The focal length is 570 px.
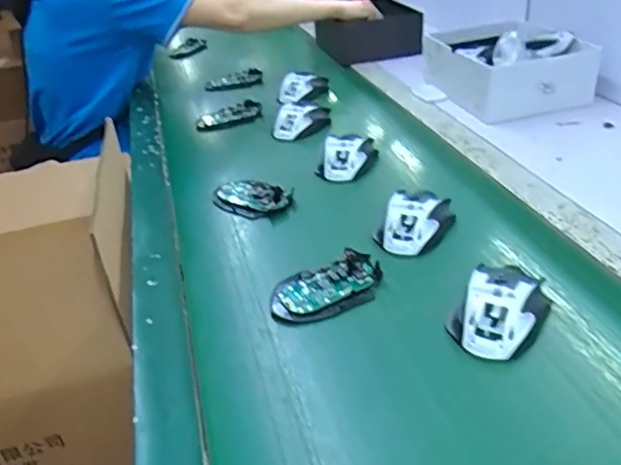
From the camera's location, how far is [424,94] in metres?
0.989

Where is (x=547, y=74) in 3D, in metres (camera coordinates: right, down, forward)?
(0.360, -0.240, 0.862)

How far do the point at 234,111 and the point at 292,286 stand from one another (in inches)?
20.70

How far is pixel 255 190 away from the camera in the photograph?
0.740m

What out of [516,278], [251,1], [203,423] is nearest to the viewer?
[203,423]

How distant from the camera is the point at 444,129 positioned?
2.846 ft

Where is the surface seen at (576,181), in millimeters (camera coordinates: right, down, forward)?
(333, -64, 711)

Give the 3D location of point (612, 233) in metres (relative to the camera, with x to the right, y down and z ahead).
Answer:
(0.321, 0.002, 0.603)

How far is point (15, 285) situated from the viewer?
63.0 cm

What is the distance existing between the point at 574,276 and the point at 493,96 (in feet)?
1.316

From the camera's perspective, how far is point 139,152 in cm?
91.4

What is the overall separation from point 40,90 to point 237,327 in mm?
894

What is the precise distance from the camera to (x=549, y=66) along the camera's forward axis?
0.860 meters

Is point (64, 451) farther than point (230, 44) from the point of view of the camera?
No

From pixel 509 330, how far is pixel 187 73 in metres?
1.186

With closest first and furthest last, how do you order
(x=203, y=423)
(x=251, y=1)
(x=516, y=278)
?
(x=203, y=423), (x=516, y=278), (x=251, y=1)

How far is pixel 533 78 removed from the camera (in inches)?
33.95

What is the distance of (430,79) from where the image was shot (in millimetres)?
1050

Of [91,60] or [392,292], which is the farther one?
[91,60]

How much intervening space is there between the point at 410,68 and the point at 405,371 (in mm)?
798

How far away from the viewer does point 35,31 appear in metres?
1.094

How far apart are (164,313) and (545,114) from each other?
0.644m

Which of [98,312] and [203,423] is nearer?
[203,423]
